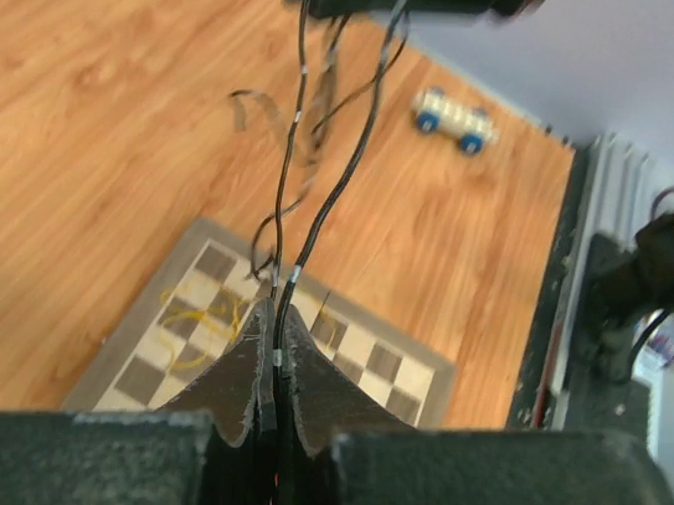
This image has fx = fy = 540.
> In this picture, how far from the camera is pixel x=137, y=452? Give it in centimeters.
about 3.2 cm
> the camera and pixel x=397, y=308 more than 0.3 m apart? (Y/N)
Y
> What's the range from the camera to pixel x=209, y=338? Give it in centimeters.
about 44.1 cm
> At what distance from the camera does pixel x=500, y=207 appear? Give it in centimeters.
about 69.2 cm
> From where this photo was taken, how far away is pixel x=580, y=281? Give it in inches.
about 26.4 in
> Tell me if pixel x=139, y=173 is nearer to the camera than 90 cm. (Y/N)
Y
